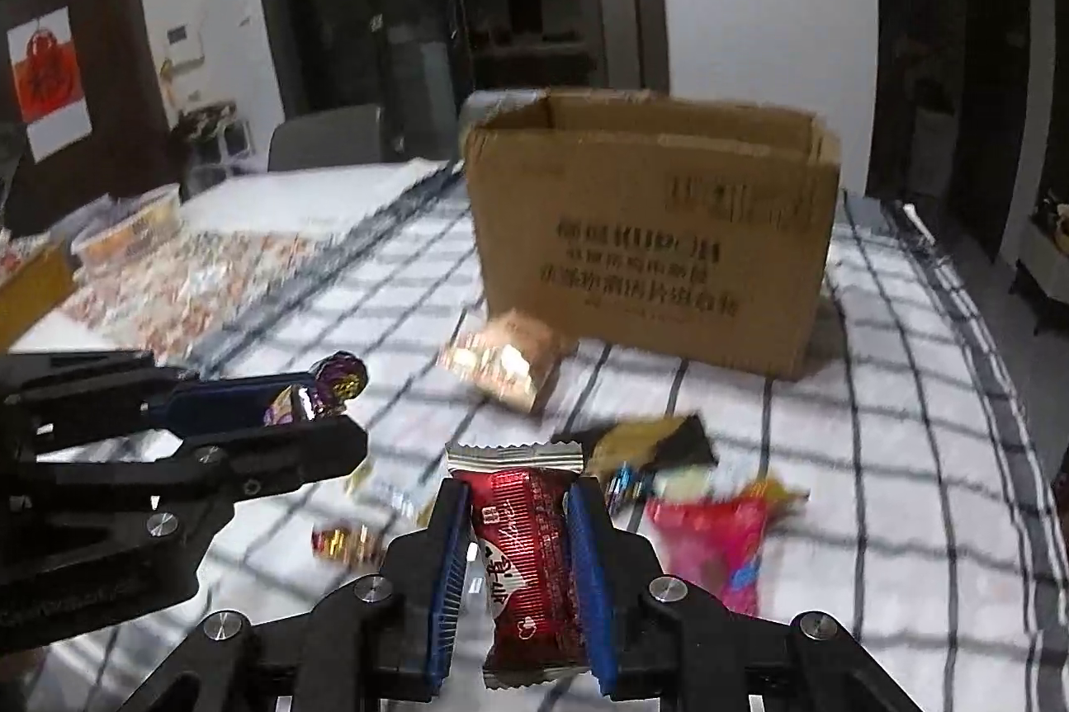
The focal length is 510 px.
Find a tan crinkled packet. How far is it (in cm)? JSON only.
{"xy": [508, 359], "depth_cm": 30.7}
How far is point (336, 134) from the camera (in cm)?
94.1
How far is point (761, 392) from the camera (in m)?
0.302
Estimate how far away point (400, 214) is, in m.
0.637
